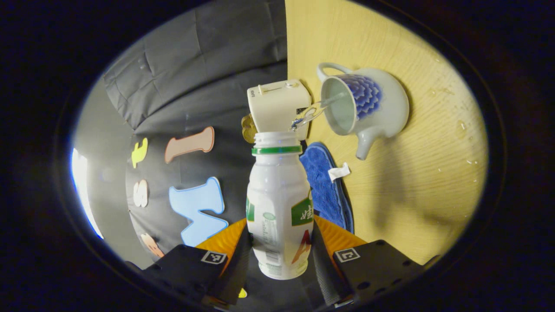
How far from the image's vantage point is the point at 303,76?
1.015 feet

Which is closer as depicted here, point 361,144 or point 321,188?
point 361,144

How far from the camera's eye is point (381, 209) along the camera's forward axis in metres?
0.163

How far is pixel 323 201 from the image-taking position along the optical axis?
32.4 cm

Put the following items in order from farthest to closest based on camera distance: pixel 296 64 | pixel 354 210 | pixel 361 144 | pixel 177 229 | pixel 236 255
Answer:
pixel 177 229
pixel 296 64
pixel 354 210
pixel 361 144
pixel 236 255

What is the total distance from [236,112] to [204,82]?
0.842 feet

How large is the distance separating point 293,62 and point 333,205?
472 mm

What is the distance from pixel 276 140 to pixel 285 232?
78mm

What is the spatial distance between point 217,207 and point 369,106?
56.1 centimetres

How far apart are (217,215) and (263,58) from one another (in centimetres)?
76.8

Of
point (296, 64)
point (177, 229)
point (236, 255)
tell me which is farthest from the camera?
point (177, 229)

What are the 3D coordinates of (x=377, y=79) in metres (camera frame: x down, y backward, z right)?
(-0.077, -0.074, 0.086)

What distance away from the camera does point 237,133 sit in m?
0.599

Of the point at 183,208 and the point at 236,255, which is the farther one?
the point at 183,208

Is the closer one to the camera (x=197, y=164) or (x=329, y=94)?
(x=329, y=94)

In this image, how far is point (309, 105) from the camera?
12.99 inches

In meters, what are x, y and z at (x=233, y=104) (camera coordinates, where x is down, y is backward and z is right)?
(-0.328, -0.661, -0.230)

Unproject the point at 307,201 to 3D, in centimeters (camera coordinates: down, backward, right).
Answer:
(3.6, -9.8, 2.3)

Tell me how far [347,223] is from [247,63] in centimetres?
72.0

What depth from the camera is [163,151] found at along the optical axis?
2.000 feet

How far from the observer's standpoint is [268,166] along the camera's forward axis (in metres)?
0.098

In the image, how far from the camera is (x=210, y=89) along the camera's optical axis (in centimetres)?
56.7

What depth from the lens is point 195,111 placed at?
652mm
